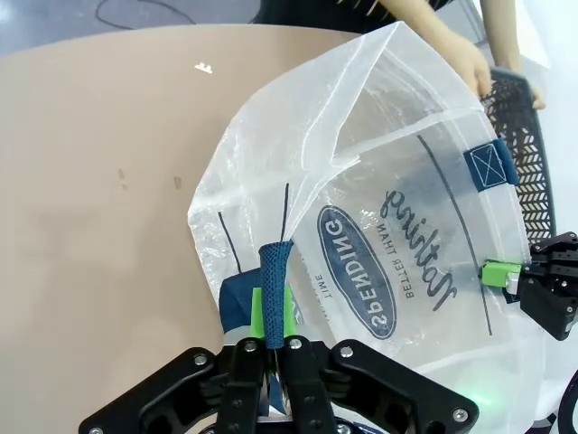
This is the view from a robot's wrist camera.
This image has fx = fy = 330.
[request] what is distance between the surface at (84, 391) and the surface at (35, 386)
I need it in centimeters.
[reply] 5.9 cm
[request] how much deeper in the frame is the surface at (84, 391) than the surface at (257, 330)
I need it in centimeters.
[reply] 14.9 cm
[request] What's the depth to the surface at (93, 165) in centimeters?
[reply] 29.4 cm
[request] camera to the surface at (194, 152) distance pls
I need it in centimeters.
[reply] 33.9 cm
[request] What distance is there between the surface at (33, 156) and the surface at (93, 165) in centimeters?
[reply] 7.0 cm
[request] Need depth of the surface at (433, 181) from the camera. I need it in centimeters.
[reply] 26.0 cm
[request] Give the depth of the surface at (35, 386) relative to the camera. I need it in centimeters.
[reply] 24.6 cm
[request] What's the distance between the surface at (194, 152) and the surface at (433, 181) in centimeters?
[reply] 24.1 cm
